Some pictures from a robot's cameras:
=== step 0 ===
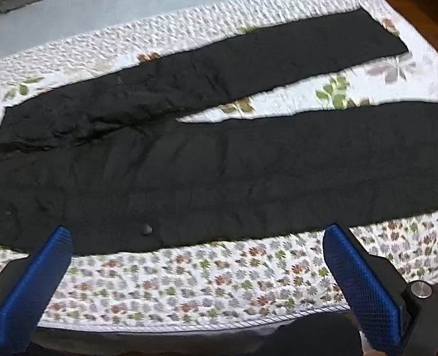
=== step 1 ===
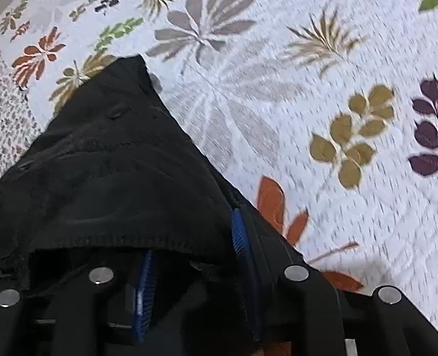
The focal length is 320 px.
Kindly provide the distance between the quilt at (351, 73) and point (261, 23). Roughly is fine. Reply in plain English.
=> Estimated: 15 centimetres.
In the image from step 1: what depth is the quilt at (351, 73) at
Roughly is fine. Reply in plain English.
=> Around 27 centimetres.
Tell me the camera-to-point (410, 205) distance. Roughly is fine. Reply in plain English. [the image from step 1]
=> It's roughly 21 centimetres from the lens.
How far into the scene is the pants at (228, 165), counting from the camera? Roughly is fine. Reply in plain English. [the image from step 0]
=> The camera is 48 centimetres from the pants at (228, 165).
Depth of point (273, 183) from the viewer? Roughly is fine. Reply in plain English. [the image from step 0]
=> It's about 45 centimetres away.
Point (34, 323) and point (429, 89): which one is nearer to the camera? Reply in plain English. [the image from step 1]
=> Point (34, 323) is nearer.
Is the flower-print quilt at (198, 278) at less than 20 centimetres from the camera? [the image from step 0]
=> no
